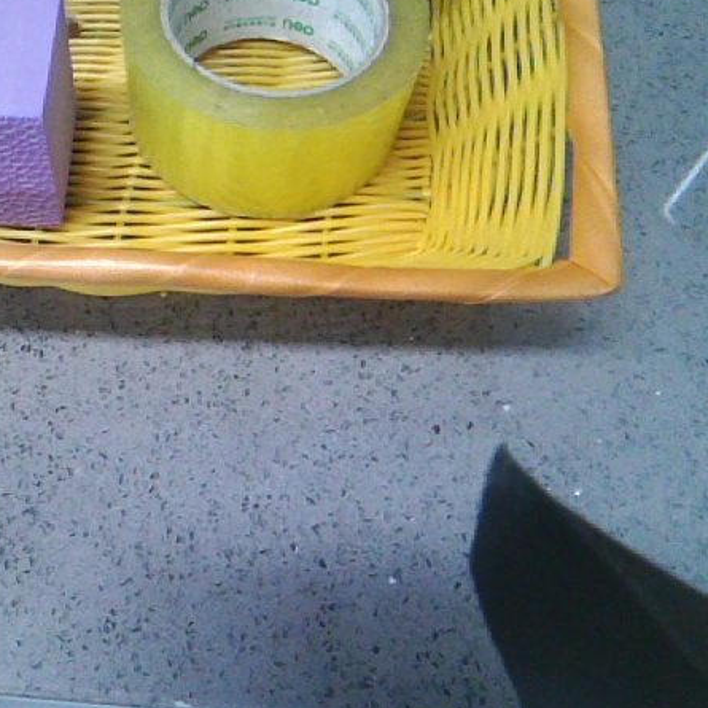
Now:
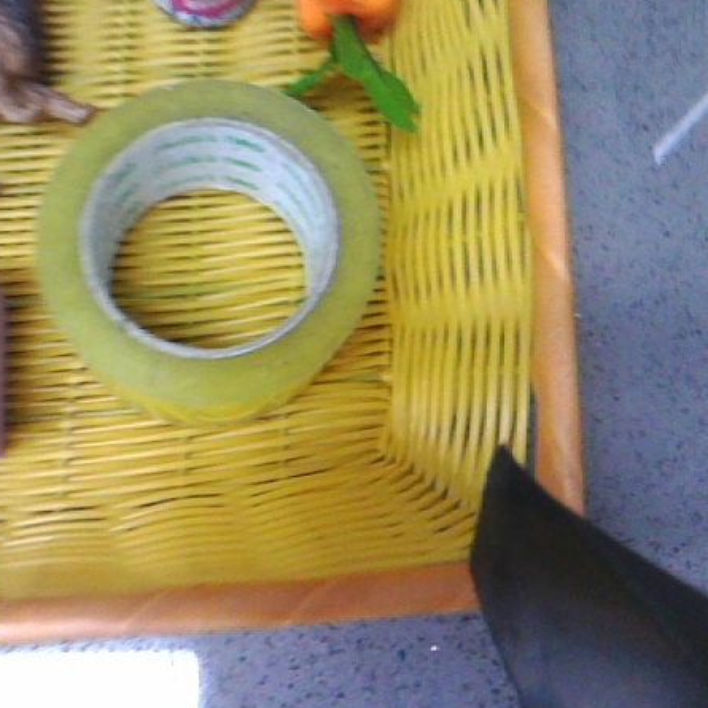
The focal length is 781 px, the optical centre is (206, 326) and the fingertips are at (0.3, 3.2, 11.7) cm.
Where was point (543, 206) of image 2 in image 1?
out of view
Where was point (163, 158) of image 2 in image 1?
out of view
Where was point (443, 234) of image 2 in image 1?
[482, 61]
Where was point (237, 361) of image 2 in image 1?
[297, 101]
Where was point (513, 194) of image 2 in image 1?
[548, 5]
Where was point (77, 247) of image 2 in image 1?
[157, 10]
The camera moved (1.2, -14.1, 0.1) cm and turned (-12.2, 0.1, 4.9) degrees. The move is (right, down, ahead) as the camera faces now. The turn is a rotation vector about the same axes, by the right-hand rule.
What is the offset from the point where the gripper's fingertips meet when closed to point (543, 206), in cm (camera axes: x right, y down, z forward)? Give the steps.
In image 1: out of view, so can't triangulate
Depth by eye: about 24.3 cm
Right of the camera = (x - centre x) * depth / focal length = (543 - 206) * 24.3 / 781 = 10.5 cm
Down from the camera = (y - centre y) * depth / focal length = (206 - 326) * 24.3 / 781 = -3.7 cm
From the fingertips = (right, down, depth) - fingertips = (10.5, -3.7, 24.3) - (0.3, 3.2, 11.7) = (10.2, -6.9, 12.6) cm
Between the fingers? no
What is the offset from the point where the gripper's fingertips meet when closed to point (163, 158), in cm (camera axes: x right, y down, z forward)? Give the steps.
In image 1: out of view, so can't triangulate
Depth by eye: about 27.7 cm
Right of the camera = (x - centre x) * depth / focal length = (163 - 206) * 27.7 / 781 = -1.5 cm
Down from the camera = (y - centre y) * depth / focal length = (158 - 326) * 27.7 / 781 = -6.0 cm
From the fingertips = (right, down, depth) - fingertips = (-1.5, -6.0, 27.7) - (0.3, 3.2, 11.7) = (-1.8, -9.2, 16.0) cm
Between the fingers? no
